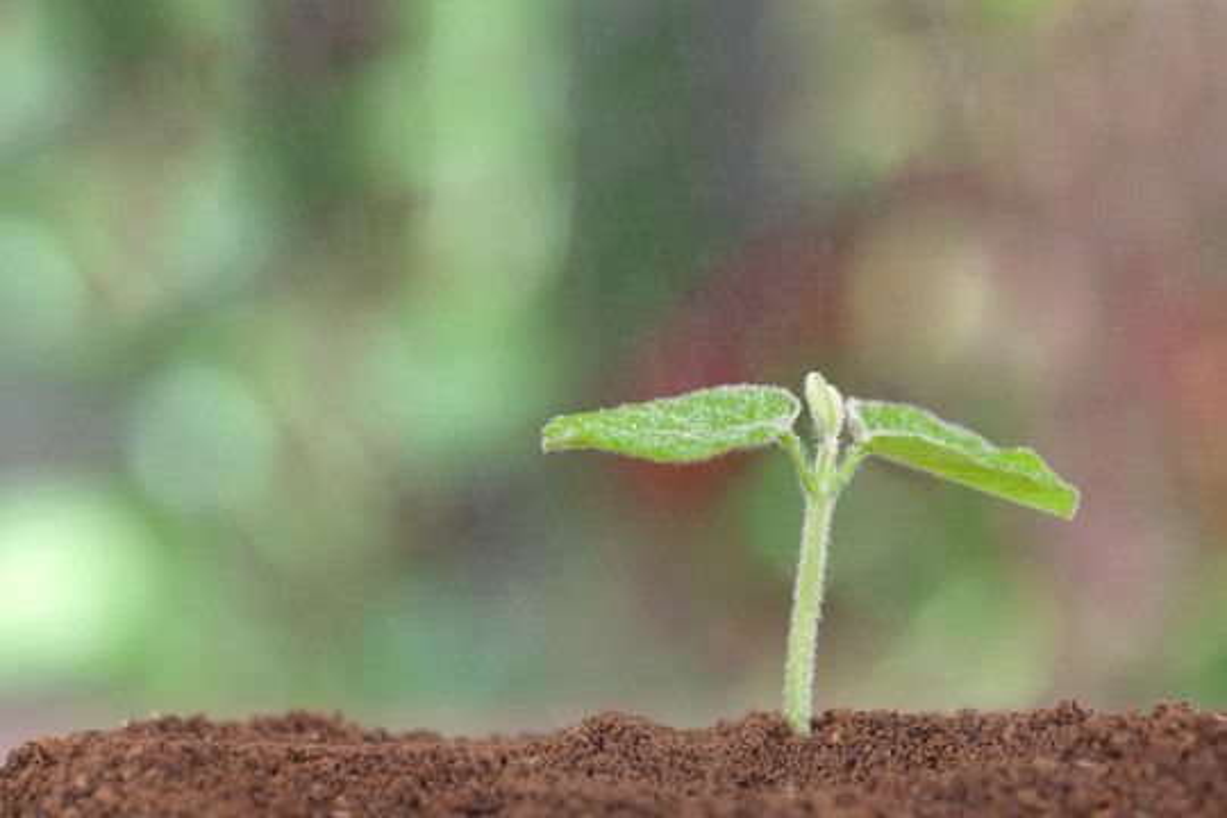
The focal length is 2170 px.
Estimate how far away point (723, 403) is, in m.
0.282
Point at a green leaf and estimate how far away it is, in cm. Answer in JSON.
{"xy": [680, 426], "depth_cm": 27.2}
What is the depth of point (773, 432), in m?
0.270
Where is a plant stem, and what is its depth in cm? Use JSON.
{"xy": [807, 605], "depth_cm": 27.7}
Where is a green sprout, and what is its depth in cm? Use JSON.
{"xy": [819, 473], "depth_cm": 27.7}
